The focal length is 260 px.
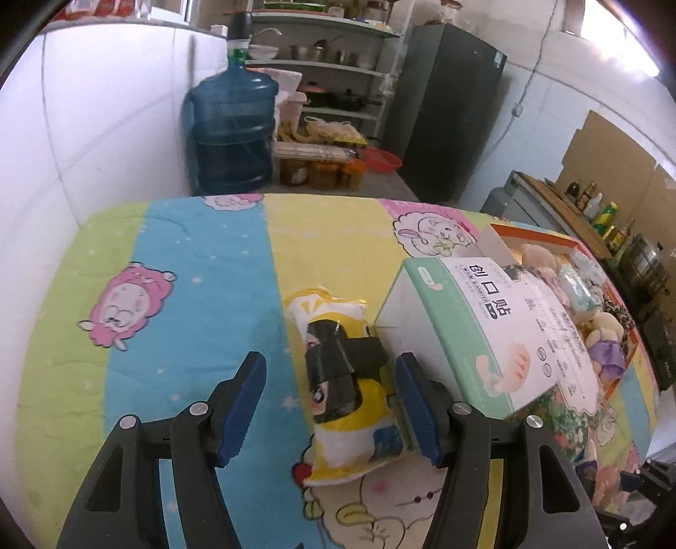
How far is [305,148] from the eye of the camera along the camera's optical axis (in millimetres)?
769

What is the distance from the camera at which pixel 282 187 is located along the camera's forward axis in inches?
32.11

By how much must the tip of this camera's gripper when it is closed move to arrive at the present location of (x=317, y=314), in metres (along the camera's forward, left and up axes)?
(0.009, 0.008, 0.021)

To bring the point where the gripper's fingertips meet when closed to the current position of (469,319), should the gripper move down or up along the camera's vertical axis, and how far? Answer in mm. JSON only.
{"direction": "up", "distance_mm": 21}

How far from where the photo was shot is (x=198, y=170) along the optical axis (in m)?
0.698

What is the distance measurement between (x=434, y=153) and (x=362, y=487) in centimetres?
204.8

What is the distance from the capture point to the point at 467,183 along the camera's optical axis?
1.953 metres

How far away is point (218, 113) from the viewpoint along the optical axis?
0.559 m

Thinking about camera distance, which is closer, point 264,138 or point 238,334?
point 238,334

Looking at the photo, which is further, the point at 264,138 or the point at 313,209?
the point at 264,138

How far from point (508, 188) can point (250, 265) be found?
1537 millimetres

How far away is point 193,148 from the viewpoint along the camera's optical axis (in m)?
0.625

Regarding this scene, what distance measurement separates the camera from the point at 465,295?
0.114 metres

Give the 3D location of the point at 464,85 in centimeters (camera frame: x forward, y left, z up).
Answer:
(121.0, -90.5, 140.2)

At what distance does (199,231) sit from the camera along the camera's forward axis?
0.679 feet

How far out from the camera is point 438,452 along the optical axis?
0.062 m

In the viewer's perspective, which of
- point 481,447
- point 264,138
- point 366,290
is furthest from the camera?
point 264,138

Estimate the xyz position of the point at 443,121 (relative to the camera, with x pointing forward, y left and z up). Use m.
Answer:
(1.450, -0.778, 1.188)

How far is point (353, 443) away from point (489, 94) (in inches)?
87.13

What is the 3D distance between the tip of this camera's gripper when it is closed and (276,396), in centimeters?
4.1

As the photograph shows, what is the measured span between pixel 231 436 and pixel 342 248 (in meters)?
0.177

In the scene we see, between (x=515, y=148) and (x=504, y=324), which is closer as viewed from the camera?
(x=504, y=324)

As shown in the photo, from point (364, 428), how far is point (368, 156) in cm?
113.9

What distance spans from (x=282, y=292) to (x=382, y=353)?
82 millimetres

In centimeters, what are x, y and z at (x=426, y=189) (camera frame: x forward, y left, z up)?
(191.9, -75.6, 81.1)

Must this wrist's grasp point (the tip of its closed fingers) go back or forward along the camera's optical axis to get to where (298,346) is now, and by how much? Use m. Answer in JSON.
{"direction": "forward", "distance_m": 0.026}

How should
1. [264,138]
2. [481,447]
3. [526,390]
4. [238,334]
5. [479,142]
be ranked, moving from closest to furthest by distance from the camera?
[481,447] < [526,390] < [238,334] < [264,138] < [479,142]
